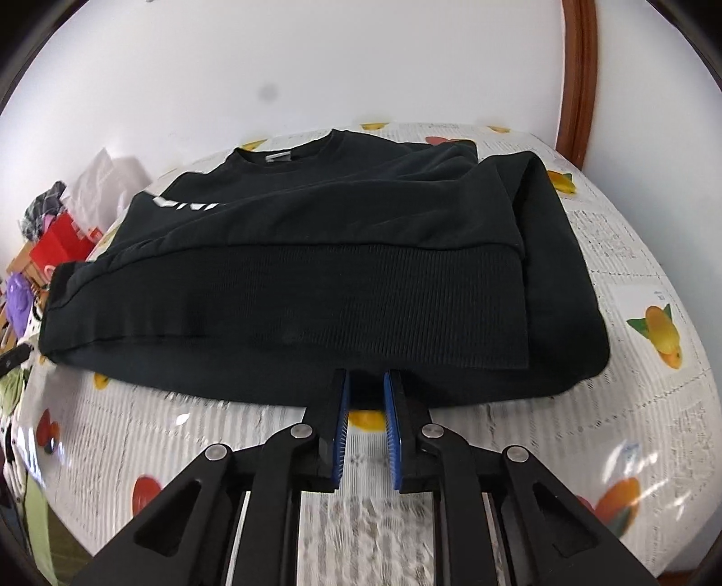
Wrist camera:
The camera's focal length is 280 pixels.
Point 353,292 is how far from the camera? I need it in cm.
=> The depth is 12.7 centimeters.
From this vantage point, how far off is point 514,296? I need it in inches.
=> It's about 4.5 inches away.
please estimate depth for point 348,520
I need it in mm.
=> Roughly 107 millimeters from the viewpoint.
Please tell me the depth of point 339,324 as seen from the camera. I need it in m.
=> The depth is 0.125 meters.
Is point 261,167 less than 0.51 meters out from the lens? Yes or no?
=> Yes
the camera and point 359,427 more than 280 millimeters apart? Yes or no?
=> No
